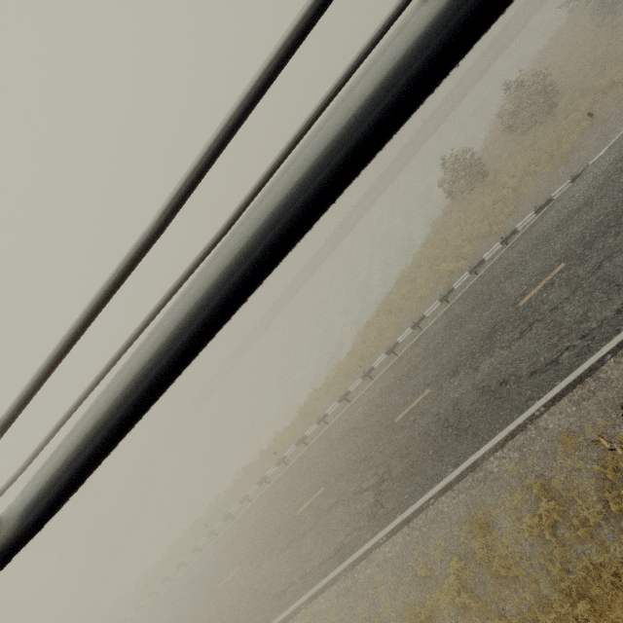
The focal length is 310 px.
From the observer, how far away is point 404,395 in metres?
15.2

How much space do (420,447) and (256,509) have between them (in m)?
12.7

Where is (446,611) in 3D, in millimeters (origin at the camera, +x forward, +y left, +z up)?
(8961, -3878, -8639)

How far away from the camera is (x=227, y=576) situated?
18.0 m

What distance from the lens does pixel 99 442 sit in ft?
1.70

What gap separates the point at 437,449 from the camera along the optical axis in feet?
39.7

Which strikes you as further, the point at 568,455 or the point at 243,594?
the point at 243,594

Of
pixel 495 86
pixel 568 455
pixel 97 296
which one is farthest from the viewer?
pixel 495 86

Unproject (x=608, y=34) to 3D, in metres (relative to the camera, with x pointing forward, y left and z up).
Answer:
(19.61, -18.72, 17.43)

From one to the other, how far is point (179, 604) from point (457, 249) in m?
28.8

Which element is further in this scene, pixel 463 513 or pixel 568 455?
pixel 463 513

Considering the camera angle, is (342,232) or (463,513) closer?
(463,513)

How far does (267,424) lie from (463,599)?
21243 mm

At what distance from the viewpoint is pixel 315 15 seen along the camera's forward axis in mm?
1309

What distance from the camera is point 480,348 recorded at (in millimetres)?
13203

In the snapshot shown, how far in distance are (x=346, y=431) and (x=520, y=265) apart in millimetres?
11975

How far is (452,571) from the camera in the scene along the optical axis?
9.01 metres

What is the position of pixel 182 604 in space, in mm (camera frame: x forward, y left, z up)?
(20094, 8320, -18869)

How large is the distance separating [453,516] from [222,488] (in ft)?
76.1

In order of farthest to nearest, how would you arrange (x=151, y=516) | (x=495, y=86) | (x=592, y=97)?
(x=151, y=516), (x=495, y=86), (x=592, y=97)
